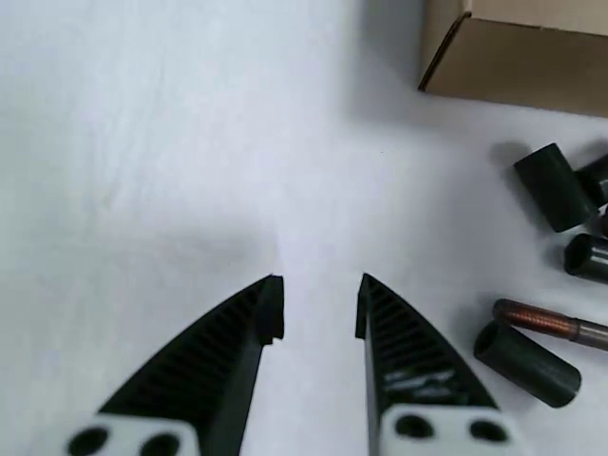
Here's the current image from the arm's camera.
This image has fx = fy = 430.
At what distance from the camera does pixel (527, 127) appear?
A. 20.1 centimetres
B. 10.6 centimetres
A. 20.1 centimetres
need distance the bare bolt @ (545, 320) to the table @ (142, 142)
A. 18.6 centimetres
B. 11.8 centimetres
A. 18.6 centimetres
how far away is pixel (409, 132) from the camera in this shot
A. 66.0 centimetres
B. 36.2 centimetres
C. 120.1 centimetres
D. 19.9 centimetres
D. 19.9 centimetres
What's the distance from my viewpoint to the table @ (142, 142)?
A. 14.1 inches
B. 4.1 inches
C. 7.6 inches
C. 7.6 inches
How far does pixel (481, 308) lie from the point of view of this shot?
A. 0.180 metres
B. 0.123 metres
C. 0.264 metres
A. 0.180 metres
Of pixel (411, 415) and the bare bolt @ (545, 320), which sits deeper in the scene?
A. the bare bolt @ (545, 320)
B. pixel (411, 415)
A. the bare bolt @ (545, 320)
